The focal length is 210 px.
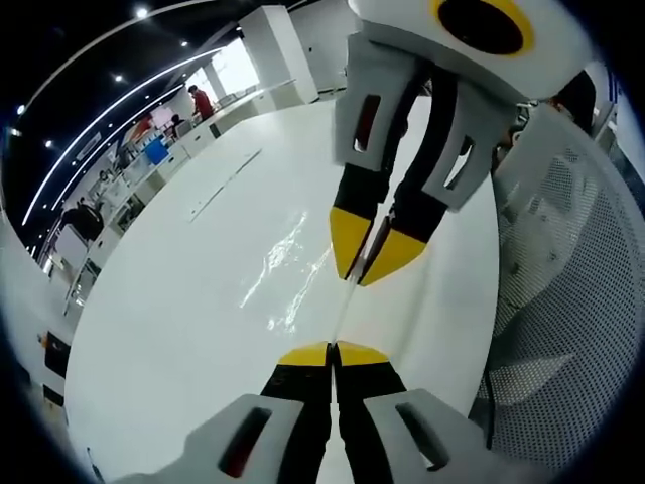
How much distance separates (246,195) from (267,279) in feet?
0.793

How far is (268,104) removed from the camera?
286.9cm

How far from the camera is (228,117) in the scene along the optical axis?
2459 mm

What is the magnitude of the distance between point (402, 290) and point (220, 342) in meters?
0.230

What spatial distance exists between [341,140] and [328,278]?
0.168m

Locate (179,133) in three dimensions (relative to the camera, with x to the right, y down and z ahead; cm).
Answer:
(-281.1, -209.0, 293.5)

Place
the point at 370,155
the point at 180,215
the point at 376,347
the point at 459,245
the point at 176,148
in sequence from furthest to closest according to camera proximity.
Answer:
the point at 176,148 > the point at 180,215 > the point at 459,245 > the point at 376,347 > the point at 370,155

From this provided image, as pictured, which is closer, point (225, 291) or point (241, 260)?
point (225, 291)

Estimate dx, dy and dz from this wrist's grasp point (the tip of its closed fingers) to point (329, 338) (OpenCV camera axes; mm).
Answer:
(4, 46, 78)

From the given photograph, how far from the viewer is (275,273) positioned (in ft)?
0.898

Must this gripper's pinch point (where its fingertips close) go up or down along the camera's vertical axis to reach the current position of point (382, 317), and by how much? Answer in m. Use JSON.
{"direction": "down", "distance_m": 0.024}

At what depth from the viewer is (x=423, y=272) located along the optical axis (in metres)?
0.218

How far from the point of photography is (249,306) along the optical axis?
252 millimetres

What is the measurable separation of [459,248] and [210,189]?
0.600 metres

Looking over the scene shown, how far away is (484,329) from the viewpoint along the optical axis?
156 millimetres

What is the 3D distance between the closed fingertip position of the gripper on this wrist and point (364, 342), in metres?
0.089

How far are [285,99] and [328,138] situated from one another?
363.4cm

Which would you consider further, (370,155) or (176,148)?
(176,148)

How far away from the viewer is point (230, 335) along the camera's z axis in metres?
0.231

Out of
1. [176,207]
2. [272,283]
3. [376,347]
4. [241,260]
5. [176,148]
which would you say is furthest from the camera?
[176,148]

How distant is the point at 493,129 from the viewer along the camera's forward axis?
2.91 inches

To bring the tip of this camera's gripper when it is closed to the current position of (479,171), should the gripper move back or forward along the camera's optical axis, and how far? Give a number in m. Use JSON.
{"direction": "back", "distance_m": 0.030}

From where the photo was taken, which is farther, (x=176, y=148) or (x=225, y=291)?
(x=176, y=148)

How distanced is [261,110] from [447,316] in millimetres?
3612

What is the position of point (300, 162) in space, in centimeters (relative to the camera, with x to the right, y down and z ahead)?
(-6.0, -18.0, 45.2)

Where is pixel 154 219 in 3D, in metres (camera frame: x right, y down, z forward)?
(-0.619, -0.087, 0.575)

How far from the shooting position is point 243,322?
0.239 m
